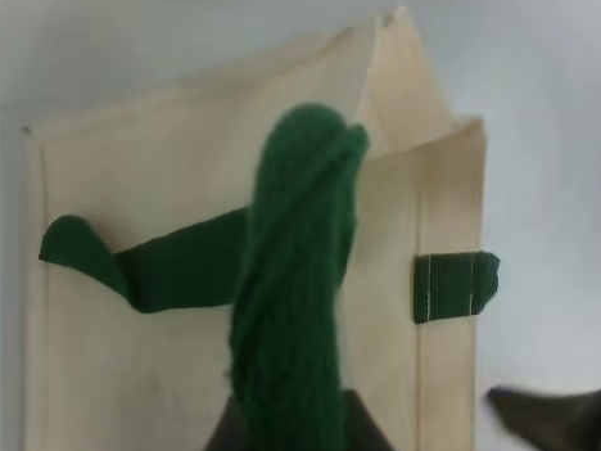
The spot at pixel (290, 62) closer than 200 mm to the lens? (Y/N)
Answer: N
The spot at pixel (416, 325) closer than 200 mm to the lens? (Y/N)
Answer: N
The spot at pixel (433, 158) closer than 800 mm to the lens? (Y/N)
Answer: Y
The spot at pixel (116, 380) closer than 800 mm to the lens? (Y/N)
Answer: Y
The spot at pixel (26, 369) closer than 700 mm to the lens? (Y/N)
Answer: Y
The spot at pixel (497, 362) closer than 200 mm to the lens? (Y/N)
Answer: N
